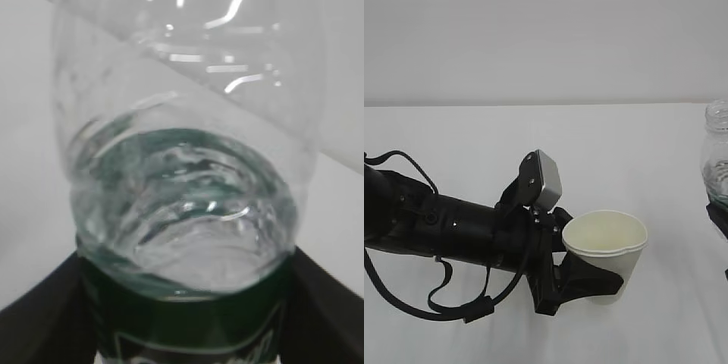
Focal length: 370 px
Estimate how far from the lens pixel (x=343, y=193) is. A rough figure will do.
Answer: 48 centimetres
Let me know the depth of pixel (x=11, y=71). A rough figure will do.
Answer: 41 centimetres
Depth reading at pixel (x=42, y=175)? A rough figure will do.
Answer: 32 centimetres
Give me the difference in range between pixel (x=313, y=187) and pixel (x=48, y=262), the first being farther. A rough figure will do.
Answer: 20 centimetres
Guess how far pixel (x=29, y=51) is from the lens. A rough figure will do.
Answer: 45 centimetres
